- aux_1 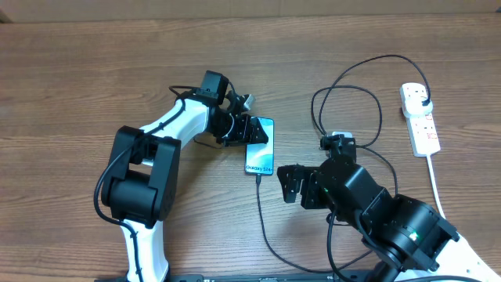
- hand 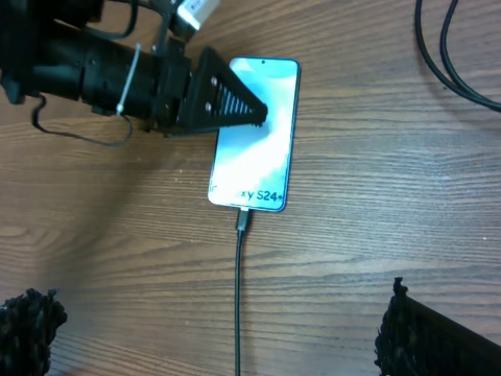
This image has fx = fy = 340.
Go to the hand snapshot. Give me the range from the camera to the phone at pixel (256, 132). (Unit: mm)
349
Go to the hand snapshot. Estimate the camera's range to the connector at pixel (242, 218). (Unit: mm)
339
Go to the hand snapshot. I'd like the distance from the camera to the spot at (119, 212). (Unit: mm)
401
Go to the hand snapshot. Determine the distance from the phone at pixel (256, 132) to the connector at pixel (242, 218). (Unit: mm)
89
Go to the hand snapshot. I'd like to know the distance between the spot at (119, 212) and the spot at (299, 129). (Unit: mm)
234
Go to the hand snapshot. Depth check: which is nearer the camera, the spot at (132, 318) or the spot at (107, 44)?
spot at (107, 44)
